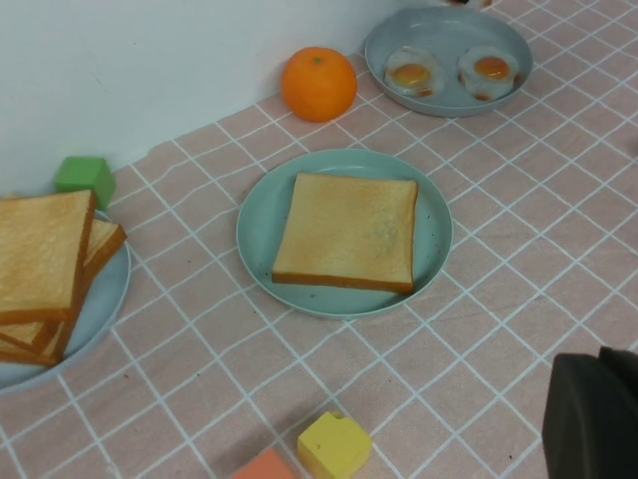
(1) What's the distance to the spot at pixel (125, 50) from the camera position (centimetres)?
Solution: 54.8 cm
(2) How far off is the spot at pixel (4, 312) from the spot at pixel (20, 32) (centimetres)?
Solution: 21.7 cm
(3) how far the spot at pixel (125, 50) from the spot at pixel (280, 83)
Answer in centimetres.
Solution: 18.2 cm
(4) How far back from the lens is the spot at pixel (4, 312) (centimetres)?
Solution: 43.7 cm
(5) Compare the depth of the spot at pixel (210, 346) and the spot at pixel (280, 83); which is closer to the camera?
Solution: The spot at pixel (210, 346)
